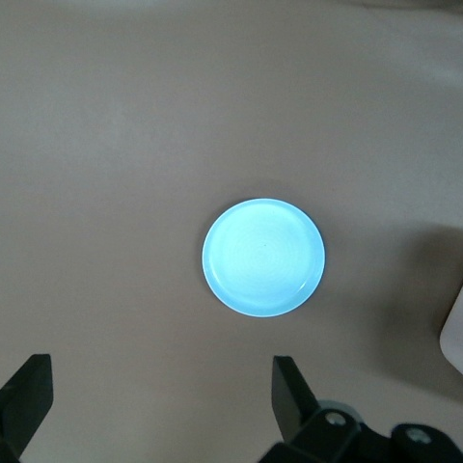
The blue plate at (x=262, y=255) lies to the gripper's right.
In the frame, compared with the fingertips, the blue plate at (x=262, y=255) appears higher.
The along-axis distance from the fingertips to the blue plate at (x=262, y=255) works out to 424 mm.
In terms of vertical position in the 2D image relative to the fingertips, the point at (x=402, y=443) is further down.
